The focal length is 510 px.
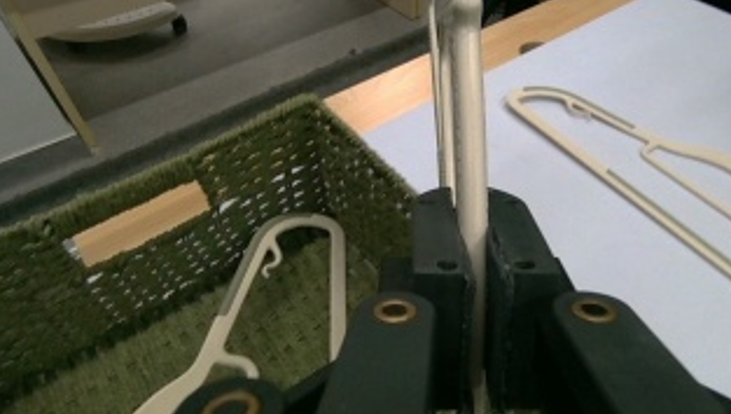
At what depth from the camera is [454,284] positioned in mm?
78

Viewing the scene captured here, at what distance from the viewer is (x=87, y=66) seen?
173.0cm

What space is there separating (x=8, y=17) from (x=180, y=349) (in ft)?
3.866

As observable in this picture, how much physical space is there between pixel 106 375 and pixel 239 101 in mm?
1309

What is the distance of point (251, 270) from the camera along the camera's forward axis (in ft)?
1.116

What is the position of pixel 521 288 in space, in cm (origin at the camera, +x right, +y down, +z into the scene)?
(2.4, 1.3, 7.6)

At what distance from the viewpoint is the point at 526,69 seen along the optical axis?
1.856ft

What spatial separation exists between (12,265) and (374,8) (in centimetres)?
181.6

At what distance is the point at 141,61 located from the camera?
1731 mm

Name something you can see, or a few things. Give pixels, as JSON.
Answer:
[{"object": "hanger", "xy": [255, 307]}]

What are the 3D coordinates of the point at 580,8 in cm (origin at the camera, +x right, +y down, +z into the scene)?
(30.7, -28.3, 69.3)

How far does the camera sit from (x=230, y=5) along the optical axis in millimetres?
1970

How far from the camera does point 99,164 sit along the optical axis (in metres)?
1.406

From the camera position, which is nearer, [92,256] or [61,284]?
[61,284]

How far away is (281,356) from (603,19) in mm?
579

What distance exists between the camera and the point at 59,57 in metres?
1.770

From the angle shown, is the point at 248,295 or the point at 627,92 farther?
the point at 627,92

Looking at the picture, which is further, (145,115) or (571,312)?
(145,115)
